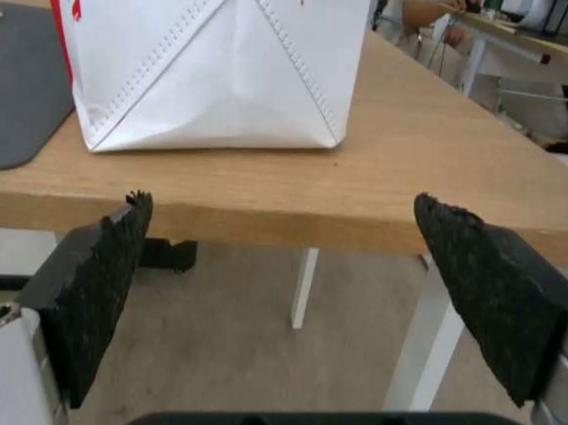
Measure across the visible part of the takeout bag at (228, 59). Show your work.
True span ≈ 22.0 cm
Edges: (67, 59), (358, 59)
Apparent span = 358 - 67 = 291 px
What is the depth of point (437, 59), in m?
1.682
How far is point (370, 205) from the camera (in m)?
0.242
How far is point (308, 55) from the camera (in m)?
0.243
